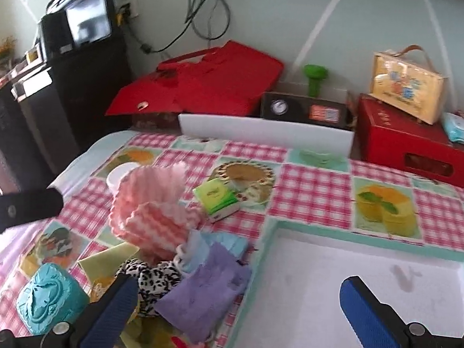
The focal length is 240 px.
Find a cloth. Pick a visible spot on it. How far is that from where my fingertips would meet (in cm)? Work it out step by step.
Where the fingertips would meet: at (238, 272), depth ~ 12.9 cm
Cloth: at (198, 303), depth ~ 22.4 cm
Forward = object depth - fingertip depth = 22.4 - 12.9 = 9.5 cm
Right of the fingertips ~ -3.9 cm
Down from the fingertips ~ 6.1 cm
Straight-line distance = sqrt(forward**2 + right**2 + down**2) = sqrt(9.5**2 + (-3.9)**2 + 6.1**2) = 11.9 cm
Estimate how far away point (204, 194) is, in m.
0.348
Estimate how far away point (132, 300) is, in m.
0.094
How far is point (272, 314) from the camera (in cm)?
23.5
